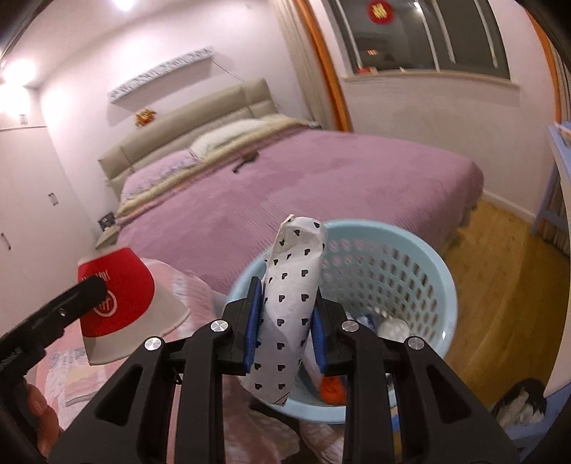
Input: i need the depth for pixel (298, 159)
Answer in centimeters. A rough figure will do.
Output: 114
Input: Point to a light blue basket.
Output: (428, 271)
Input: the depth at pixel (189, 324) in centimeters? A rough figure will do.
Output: 23
